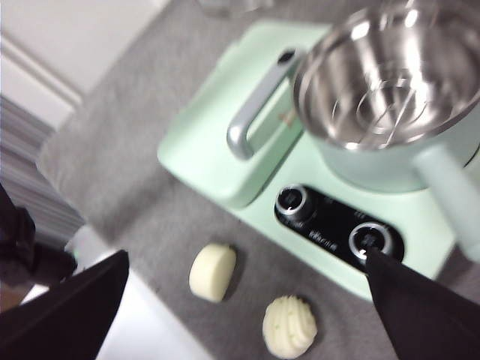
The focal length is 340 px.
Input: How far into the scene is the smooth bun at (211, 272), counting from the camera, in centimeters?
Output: 38.4
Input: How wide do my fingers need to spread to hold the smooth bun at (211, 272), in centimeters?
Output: 4.9
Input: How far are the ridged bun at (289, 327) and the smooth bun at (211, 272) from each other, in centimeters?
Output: 10.4
